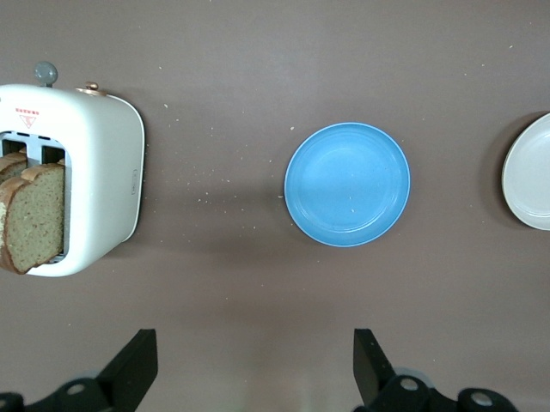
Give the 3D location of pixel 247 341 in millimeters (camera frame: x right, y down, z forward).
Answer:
(-55, 244, 614)

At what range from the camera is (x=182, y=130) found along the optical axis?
51.9cm

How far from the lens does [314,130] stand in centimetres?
52.4

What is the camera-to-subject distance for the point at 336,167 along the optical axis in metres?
0.533

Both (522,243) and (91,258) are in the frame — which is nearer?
(91,258)

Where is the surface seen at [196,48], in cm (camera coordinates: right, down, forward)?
(-12.1, -23.9, 49.1)

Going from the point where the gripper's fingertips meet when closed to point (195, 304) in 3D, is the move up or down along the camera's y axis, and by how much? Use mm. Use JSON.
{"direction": "down", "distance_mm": 107}

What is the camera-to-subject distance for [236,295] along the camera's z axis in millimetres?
591

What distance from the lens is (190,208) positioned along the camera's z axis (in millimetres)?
550

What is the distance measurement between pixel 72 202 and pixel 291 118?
32.2 centimetres

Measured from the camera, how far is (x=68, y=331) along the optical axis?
0.601 meters

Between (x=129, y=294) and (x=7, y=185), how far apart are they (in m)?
0.317

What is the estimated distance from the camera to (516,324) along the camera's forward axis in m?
0.616

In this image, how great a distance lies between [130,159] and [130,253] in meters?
0.186

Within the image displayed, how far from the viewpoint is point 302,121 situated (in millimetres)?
520

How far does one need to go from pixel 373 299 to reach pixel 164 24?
561 mm

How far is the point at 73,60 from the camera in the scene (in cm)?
49.1

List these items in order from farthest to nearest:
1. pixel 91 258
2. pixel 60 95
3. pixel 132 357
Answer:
pixel 91 258 > pixel 60 95 > pixel 132 357

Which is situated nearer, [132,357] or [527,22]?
[132,357]

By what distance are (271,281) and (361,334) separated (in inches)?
17.59

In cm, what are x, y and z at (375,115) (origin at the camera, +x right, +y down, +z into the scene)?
(15.4, -14.8, 52.0)

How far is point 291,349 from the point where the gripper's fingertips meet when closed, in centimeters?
49.9

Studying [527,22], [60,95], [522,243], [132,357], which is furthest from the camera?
[522,243]

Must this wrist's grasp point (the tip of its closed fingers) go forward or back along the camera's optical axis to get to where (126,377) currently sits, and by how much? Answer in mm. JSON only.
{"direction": "back", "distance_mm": 44}

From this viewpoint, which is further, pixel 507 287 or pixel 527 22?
pixel 507 287

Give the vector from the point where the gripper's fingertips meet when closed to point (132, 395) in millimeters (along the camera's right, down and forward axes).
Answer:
(-45, 8, -39)

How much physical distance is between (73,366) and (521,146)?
2.852 feet
